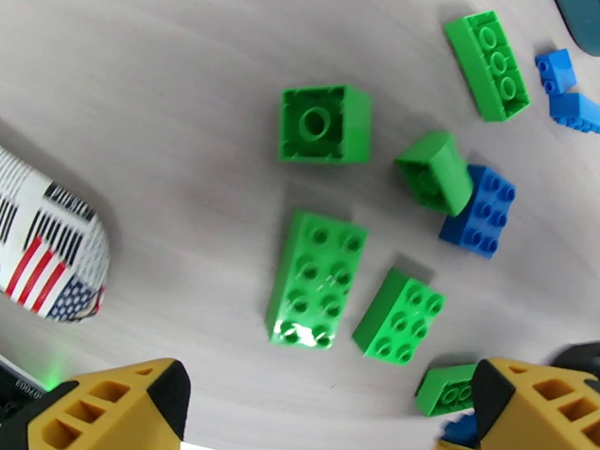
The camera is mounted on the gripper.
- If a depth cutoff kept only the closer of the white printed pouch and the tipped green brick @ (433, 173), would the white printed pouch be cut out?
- no
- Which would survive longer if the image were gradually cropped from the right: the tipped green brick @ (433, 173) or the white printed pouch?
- the white printed pouch
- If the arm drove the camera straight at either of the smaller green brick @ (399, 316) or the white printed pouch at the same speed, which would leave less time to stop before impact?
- the white printed pouch
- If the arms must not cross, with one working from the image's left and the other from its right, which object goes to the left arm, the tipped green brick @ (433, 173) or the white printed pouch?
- the white printed pouch
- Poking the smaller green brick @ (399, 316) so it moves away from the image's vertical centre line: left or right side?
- left
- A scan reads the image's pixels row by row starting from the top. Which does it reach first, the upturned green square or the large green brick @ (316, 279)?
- the upturned green square
